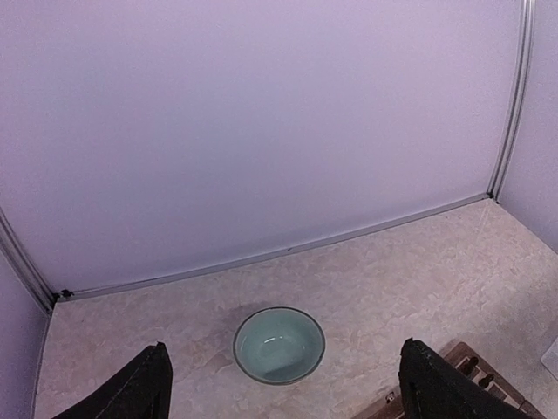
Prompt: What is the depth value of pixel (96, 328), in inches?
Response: About 18.1 in.

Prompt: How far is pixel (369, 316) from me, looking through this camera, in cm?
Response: 47.3 cm or so.

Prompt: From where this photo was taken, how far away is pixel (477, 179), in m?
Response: Its depth is about 0.734 m.

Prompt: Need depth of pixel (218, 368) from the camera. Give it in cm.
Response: It's about 40.8 cm away.

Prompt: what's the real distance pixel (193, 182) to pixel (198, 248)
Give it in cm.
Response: I get 14.3 cm.

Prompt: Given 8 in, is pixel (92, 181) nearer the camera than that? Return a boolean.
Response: false

